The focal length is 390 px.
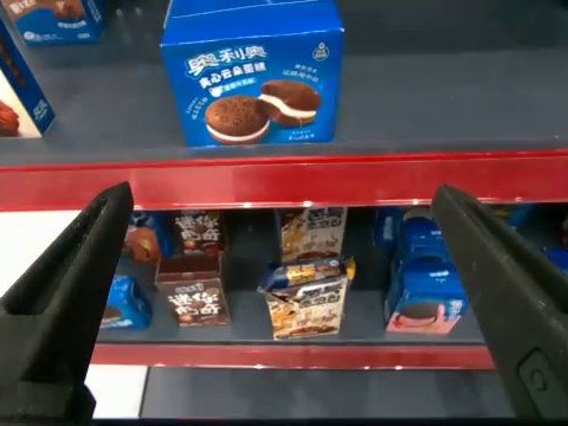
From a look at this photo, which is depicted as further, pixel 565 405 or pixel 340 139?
pixel 340 139

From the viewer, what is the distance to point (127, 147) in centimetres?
30.5

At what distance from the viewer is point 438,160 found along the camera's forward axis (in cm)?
29.9

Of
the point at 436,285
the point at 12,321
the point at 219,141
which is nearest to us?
the point at 12,321

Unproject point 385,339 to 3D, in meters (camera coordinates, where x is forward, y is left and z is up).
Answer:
(0.668, -0.170, -0.213)

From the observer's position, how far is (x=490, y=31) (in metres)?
0.405

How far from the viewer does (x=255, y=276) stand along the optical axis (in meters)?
0.717

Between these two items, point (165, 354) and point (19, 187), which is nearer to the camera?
point (19, 187)

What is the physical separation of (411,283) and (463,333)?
0.169m

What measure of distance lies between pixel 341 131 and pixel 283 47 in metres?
0.095

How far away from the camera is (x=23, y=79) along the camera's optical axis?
0.291 metres

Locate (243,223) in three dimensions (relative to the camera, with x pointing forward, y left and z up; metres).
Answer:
(0.777, 0.082, -0.020)

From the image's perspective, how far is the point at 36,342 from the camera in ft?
0.224

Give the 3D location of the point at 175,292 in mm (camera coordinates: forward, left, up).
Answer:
(586, 166, -123)

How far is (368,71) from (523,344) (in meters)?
0.316

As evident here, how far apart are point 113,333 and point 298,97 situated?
57.3 cm

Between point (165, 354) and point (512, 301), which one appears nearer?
point (512, 301)

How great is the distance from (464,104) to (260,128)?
17.4cm

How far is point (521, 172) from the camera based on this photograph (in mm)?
307

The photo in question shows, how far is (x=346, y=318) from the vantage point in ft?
2.245

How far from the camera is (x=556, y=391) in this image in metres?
0.078

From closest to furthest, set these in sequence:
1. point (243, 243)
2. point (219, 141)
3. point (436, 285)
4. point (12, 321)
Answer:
point (12, 321) < point (219, 141) < point (436, 285) < point (243, 243)

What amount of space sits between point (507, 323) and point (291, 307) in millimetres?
513
